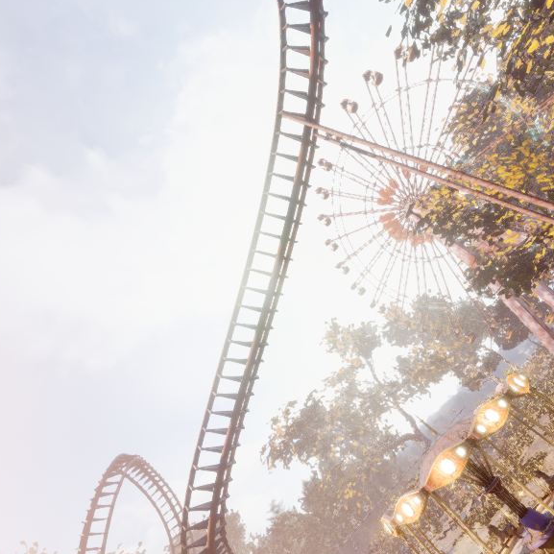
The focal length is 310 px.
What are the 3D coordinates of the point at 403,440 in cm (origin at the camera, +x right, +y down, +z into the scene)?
(2267, 2918, 5396)

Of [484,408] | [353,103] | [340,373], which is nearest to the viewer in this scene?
[484,408]

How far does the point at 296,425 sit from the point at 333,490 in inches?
1369

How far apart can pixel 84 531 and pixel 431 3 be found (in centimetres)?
5270

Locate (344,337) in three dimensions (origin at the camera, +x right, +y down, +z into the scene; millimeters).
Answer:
(16041, 14445, 72684)

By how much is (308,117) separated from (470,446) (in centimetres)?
1351

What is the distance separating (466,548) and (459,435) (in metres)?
19.9

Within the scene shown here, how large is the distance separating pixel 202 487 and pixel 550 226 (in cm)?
2831

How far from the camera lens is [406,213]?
154ft

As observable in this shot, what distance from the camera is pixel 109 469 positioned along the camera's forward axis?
2670cm

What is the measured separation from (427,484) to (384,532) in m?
60.1

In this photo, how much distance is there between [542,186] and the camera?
23833mm

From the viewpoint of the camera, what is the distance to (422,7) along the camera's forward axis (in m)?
26.1

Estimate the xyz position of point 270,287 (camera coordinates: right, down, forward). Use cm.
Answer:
(-31, 51, 1445)

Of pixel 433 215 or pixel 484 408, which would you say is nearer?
pixel 484 408

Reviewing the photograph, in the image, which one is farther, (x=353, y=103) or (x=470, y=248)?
(x=470, y=248)

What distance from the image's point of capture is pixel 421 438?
5523 centimetres

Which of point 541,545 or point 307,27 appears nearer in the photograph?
point 541,545

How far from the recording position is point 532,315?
36622 millimetres

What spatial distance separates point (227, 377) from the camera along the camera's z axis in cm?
1474

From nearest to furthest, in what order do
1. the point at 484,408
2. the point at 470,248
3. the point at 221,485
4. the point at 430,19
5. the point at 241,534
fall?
the point at 484,408, the point at 221,485, the point at 430,19, the point at 470,248, the point at 241,534

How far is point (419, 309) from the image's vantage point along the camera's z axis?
77890mm

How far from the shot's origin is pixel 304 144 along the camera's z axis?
45.0 ft
